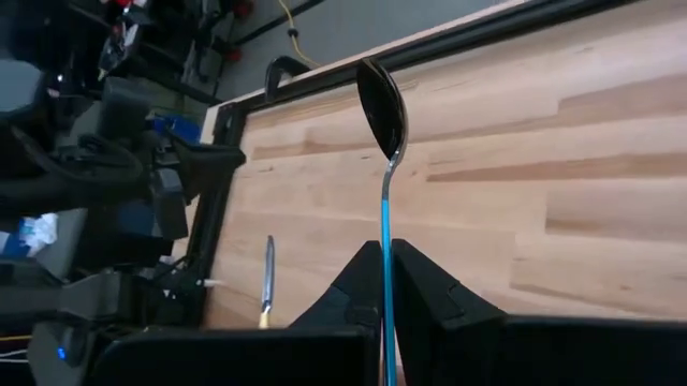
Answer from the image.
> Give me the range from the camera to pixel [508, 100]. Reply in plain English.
0.32 metres.
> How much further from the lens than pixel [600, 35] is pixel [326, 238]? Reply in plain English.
Approximately 0.15 metres.
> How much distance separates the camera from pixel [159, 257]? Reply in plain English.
Depth: 0.79 metres.
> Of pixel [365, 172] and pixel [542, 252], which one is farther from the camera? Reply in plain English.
Pixel [365, 172] is the more distant one.
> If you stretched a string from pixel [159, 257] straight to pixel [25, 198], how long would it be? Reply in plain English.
About 0.56 metres apart.
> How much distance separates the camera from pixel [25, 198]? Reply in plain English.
About 0.27 metres.
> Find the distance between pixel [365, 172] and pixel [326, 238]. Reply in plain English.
They're about 0.10 metres apart.
